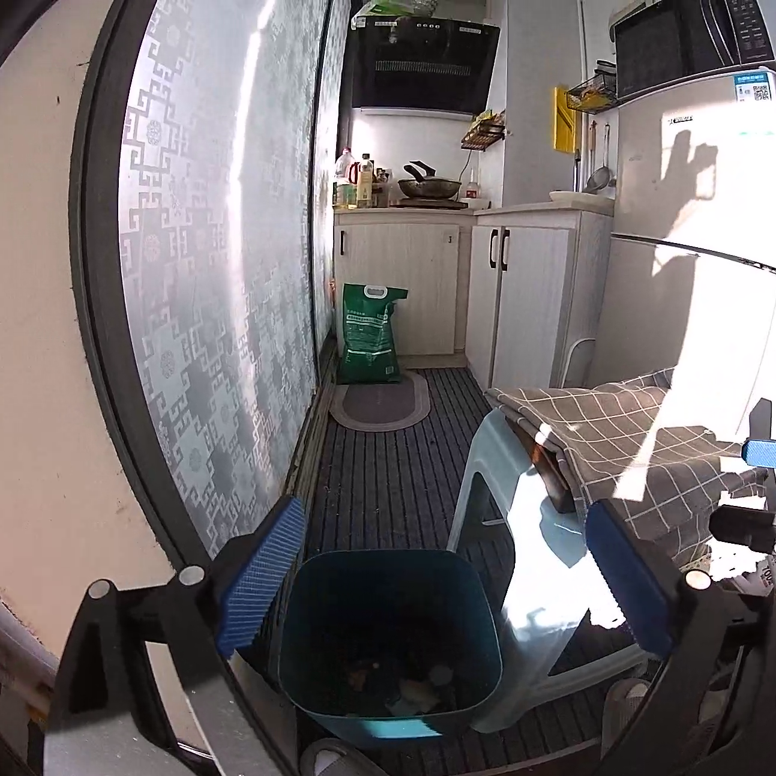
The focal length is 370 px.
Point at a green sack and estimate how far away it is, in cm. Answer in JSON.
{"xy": [370, 359], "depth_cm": 149.3}
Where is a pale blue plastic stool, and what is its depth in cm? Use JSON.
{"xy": [557, 581], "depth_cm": 28.9}
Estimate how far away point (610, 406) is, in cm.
43.9
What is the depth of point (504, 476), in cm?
39.3
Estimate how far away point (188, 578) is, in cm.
6.4
